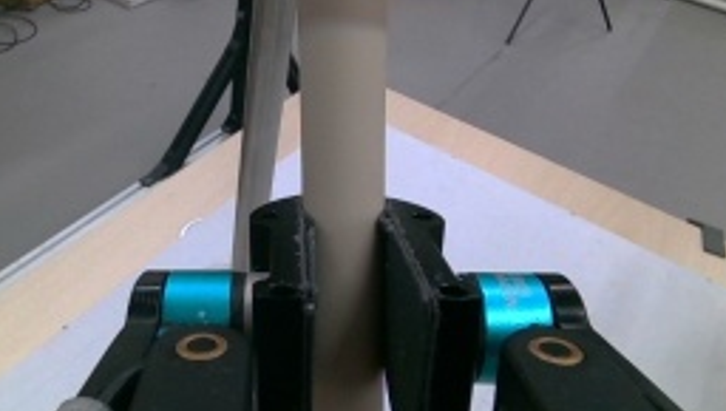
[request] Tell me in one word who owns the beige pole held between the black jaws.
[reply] Unknown
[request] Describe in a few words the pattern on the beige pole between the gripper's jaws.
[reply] Plain, no pattern
[request] What distance separates the spot at pixel 109,185 from the camera, in m? Use a full sentence.
[reply] The spot at pixel 109,185 is at a depth of 1.433 metres.
[request] depth of the spot at pixel 165,168
(Unit: m) Use a full sentence.
[reply] The range from the camera to the spot at pixel 165,168 is 1.494 metres.
[request] distance from camera to the spot at pixel 341,165, in m? Use a full sentence.
[reply] From the lens, the spot at pixel 341,165 is about 0.095 metres away.
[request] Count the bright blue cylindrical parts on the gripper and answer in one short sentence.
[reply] There are two bright blue cylindrical parts.
